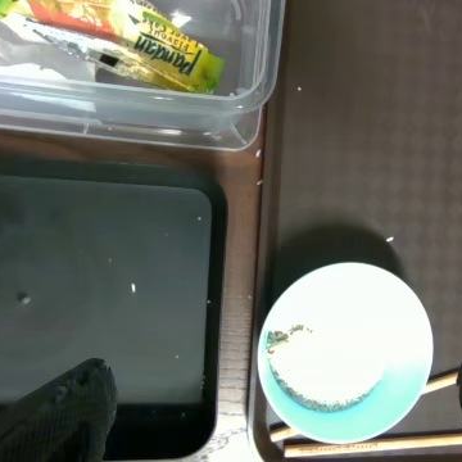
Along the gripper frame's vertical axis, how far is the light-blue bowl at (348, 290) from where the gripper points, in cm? Down: 10.2 cm.
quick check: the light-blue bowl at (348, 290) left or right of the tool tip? Right.
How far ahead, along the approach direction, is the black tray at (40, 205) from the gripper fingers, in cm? 19.3 cm.
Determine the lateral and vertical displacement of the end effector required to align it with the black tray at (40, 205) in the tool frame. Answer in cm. Left: 16.8 cm, down: 3.8 cm.
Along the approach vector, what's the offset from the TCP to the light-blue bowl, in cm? 18.6 cm.
